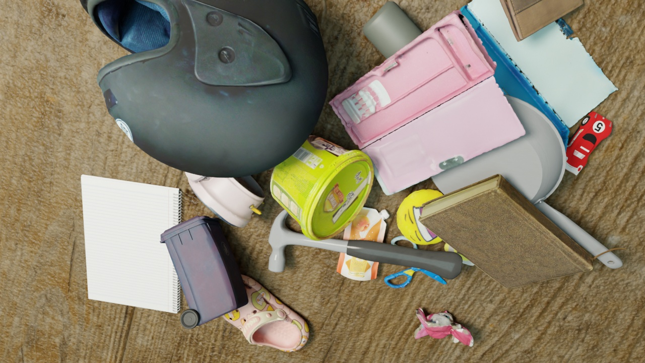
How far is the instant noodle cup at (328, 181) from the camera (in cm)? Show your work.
Edge pixels: (291, 216), (363, 152)
Physical size ≈ 14.3 cm
Apparent size = sqrt((363 - 291)^2 + (216 - 152)^2) = 96 px
Focal length ≈ 460 px
Depth = focal length * physical size / apparent size = 460 * 14.3 / 96 = 68.5 cm
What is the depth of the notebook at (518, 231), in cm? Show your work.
Edge pixels: (423, 207), (592, 267)
Physical size ≈ 25.8 cm
Apparent size = sqrt((592 - 423)^2 + (267 - 207)^2) = 179 px
Depth = focal length * physical size / apparent size = 460 * 25.8 / 179 = 66.3 cm
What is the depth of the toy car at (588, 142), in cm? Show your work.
Edge pixels: (602, 116), (568, 171)
Physical size ≈ 9.6 cm
Apparent size = sqrt((602 - 568)^2 + (171 - 116)^2) = 65 px
Depth = focal length * physical size / apparent size = 460 * 9.6 / 65 = 67.9 cm
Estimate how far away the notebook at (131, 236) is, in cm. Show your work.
Edge pixels: (130, 181), (130, 305)
Physical size ≈ 22.2 cm
Apparent size = 305 - 181 = 124 px
Depth = focal length * physical size / apparent size = 460 * 22.2 / 124 = 82.4 cm
